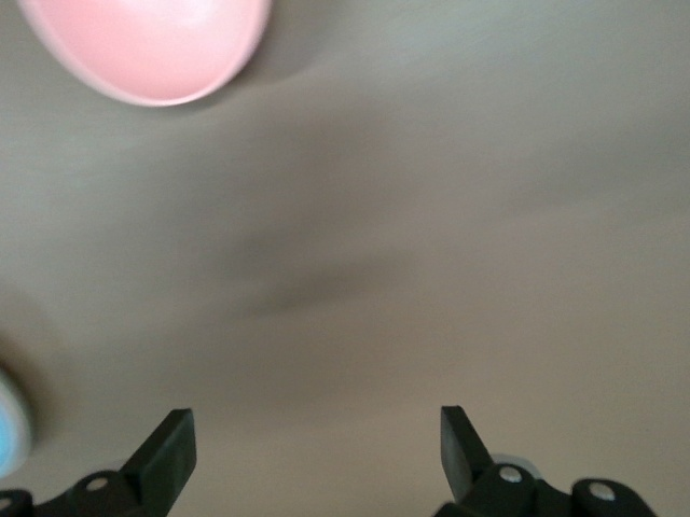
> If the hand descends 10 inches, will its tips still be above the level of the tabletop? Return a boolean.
false
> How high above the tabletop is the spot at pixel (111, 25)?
approximately 1 inch
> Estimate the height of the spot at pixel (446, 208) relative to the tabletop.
approximately 0 inches
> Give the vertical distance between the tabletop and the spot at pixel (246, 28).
approximately 1 inch
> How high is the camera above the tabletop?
approximately 12 inches
